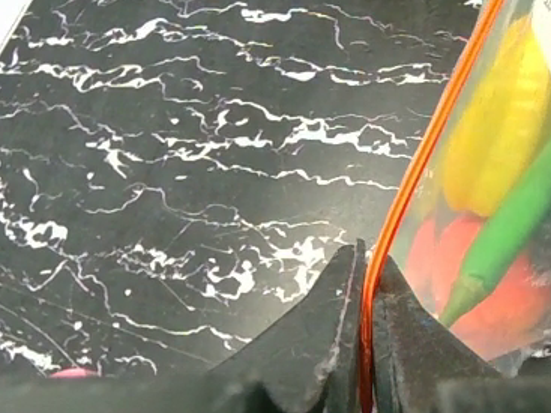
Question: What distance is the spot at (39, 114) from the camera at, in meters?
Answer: 0.664 m.

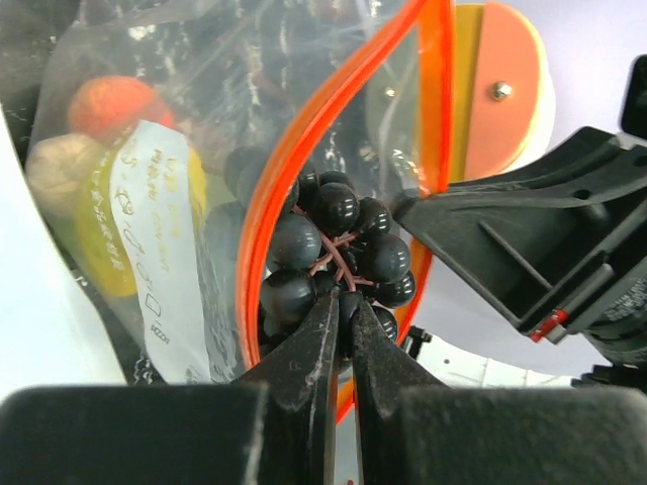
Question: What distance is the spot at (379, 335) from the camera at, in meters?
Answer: 0.101 m.

